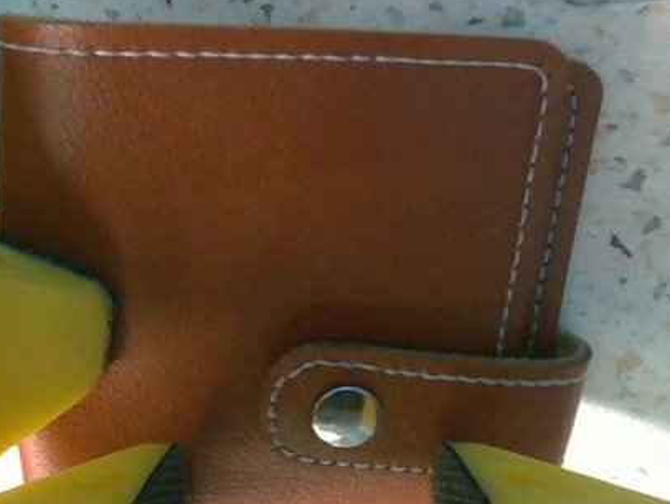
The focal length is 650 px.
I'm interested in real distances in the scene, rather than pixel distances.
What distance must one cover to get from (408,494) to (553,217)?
0.046 meters

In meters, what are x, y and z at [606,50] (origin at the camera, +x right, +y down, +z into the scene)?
(0.038, -0.029, 0.093)

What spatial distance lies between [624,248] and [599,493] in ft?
0.132

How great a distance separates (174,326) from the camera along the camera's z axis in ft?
0.297

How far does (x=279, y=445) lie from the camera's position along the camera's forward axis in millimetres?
93

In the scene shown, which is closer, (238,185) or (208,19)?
(238,185)

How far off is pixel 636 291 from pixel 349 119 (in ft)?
0.176

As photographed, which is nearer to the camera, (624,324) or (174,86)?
(174,86)

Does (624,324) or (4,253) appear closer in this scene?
(4,253)

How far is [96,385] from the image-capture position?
0.094 meters

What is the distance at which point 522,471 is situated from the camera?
0.263ft

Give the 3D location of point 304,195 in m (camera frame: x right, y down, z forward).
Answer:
(-0.004, -0.007, 0.085)

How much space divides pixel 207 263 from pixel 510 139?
43 mm

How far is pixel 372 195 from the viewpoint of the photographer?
0.085 metres

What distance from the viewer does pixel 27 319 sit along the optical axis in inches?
2.97

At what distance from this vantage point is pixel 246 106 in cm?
8.0

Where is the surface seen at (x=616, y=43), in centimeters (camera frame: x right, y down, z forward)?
(4.0, -2.9, 9.2)

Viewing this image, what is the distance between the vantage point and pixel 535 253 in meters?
0.090

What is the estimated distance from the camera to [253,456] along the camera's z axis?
97 millimetres

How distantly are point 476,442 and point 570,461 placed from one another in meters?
0.028

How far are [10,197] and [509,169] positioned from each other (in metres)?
0.067
